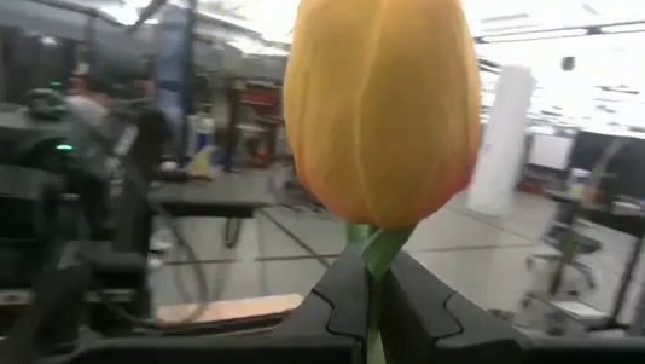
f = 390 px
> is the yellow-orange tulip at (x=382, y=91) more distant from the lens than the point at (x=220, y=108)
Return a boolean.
false
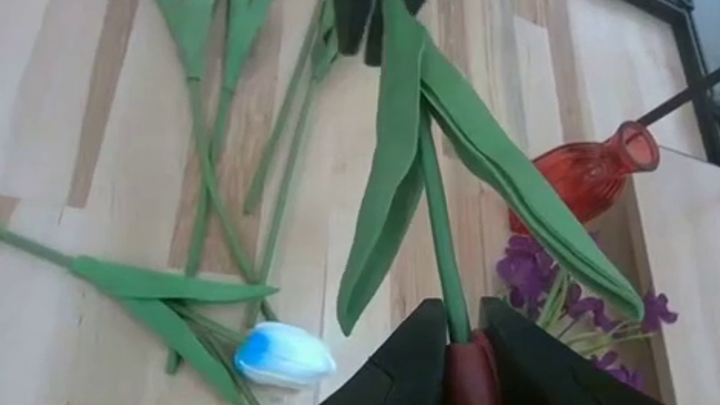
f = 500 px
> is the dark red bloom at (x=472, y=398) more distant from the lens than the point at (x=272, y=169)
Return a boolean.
false
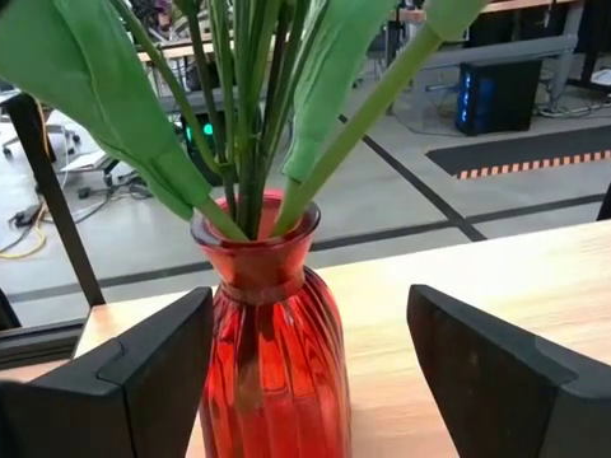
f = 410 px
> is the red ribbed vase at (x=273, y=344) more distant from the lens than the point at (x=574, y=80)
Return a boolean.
false
